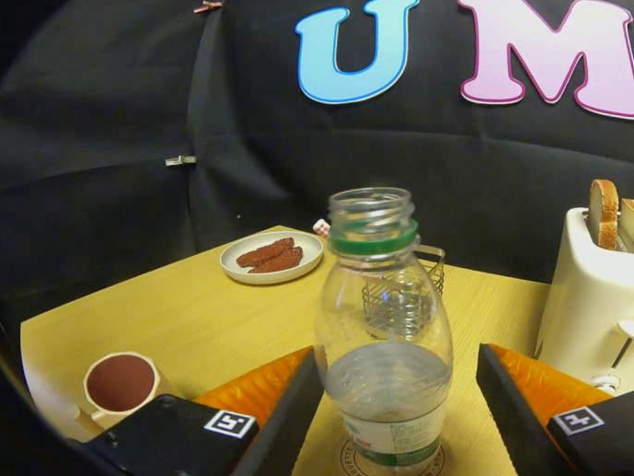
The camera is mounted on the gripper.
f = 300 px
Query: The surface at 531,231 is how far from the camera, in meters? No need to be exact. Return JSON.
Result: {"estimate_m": 0.41}
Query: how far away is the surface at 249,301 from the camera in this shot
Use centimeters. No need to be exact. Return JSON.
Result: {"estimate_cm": 45}
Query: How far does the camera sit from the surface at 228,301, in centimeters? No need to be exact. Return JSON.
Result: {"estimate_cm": 46}
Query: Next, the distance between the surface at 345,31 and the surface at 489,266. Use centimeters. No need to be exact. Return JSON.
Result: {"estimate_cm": 65}
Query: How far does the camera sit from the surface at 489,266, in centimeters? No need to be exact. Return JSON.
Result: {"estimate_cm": 48}
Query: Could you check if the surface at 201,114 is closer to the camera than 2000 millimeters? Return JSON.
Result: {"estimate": true}
